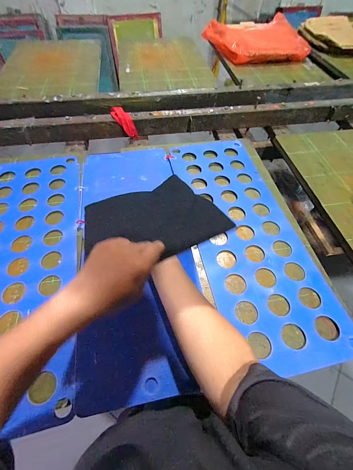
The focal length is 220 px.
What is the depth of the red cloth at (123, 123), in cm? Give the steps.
Endpoints: (112, 107), (138, 139)
Physical size ≈ 12.5 cm
Apparent size = sqrt((138 - 112)^2 + (139 - 107)^2) = 41 px
Distance from the camera = focal length * physical size / apparent size = 220 * 12.5 / 41 = 67.1 cm
